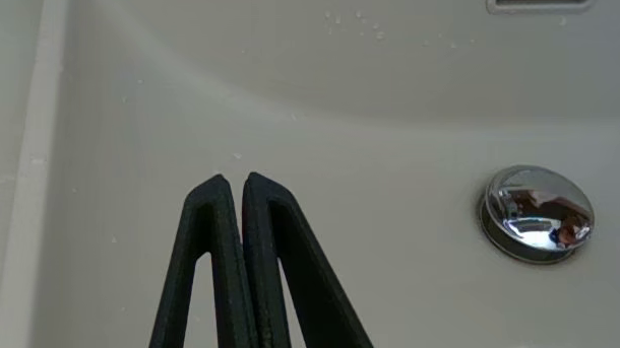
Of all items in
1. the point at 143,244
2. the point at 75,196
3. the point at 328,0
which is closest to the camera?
the point at 75,196

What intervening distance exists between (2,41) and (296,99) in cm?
20.1

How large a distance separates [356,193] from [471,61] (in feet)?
0.38

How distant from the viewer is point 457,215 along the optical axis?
46.3cm

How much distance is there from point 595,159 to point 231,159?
0.25 meters

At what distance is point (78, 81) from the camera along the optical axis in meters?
0.34

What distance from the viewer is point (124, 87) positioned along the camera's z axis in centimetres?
40.2

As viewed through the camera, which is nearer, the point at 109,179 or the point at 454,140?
the point at 109,179

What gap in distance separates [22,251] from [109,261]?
80 millimetres

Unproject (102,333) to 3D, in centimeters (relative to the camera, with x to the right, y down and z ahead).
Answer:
(-10.0, 7.7, 30.3)

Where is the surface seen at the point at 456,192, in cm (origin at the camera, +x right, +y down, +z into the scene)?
(9.6, 1.4, 47.5)

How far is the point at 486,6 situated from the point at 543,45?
5.1 centimetres

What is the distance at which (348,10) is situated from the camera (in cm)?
44.2

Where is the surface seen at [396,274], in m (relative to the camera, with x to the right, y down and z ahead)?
(0.052, 0.063, 0.426)

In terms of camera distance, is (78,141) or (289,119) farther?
(289,119)

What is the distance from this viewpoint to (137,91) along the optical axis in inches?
16.28

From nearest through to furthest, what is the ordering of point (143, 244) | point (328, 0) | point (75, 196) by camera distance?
point (75, 196)
point (143, 244)
point (328, 0)

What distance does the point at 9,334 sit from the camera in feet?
0.74

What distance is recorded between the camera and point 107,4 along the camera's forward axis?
401 mm

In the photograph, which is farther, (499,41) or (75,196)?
(499,41)

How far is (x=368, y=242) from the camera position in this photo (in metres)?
0.44

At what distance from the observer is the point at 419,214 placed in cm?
45.8
